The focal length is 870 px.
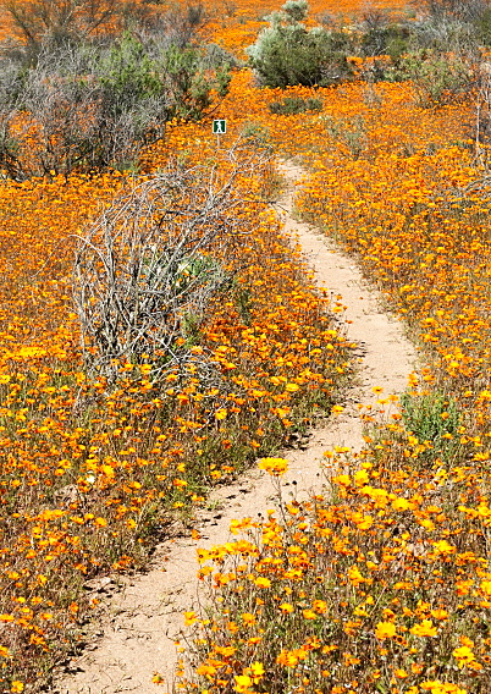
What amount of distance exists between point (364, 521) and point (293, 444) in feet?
6.64

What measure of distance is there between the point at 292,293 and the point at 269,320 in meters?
0.75

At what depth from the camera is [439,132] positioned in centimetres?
1294

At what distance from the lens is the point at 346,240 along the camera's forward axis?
10.0 m

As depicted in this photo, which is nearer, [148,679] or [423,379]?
[148,679]

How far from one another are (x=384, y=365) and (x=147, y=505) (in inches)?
113

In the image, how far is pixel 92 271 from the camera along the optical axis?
6725 mm

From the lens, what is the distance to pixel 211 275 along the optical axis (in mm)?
6777

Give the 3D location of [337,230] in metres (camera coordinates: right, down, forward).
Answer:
(1.09, -1.38, 10.25)

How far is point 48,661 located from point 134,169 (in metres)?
8.26

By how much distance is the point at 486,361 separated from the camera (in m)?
6.32

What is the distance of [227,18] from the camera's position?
23.4m

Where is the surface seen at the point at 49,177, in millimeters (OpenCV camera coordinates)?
(-2658, -2284, 11516)

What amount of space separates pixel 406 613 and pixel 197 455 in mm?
1946

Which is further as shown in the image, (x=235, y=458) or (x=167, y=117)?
(x=167, y=117)

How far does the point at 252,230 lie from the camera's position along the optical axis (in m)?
7.92

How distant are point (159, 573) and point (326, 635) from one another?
1.16 meters

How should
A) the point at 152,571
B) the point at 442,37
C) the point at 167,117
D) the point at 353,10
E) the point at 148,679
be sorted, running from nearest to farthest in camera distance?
1. the point at 148,679
2. the point at 152,571
3. the point at 167,117
4. the point at 442,37
5. the point at 353,10

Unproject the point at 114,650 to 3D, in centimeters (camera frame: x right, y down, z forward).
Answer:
(-61, 139, 420)

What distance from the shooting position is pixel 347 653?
12.4ft

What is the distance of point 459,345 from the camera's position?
22.5ft

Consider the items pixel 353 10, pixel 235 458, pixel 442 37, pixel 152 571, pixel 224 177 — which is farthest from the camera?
pixel 353 10

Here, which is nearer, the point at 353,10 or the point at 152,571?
the point at 152,571
